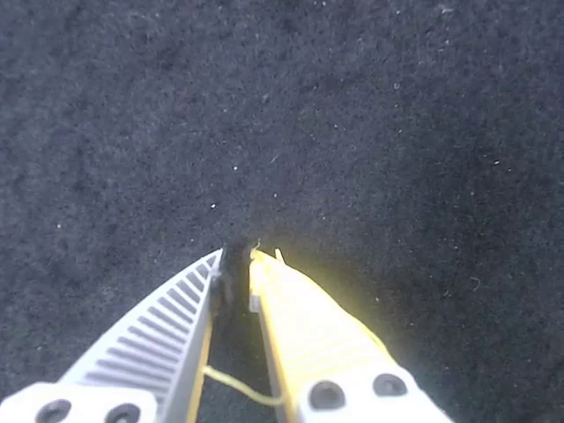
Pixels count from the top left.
Input: From where this photo was taken, how far away is the surface at 548,248 (mm)?
Output: roughly 135 mm
Input: Depth estimate for the surface at 490,221, please. I need it in mm.
Output: roughly 132 mm
Input: Tell me how far into the scene the surface at 178,344 sits, measured from the camera. I need it in mm.
Output: roughly 87 mm
Input: how far away is the surface at 172,53 from the camera in this shot
I need it in mm.
Output: roughly 119 mm
